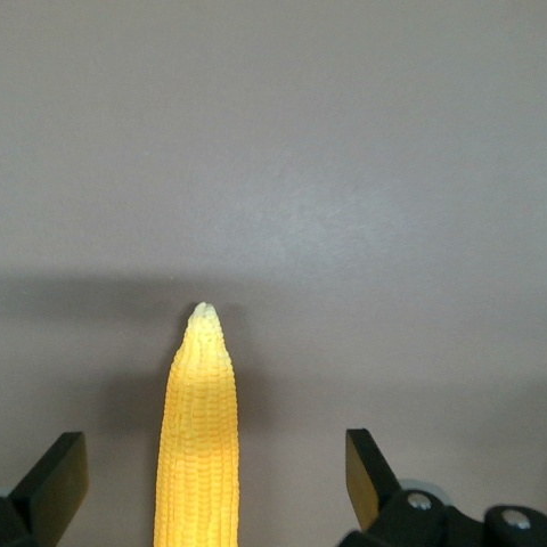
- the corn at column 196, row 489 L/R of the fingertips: Left.
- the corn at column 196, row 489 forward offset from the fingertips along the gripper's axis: 0.063 m.
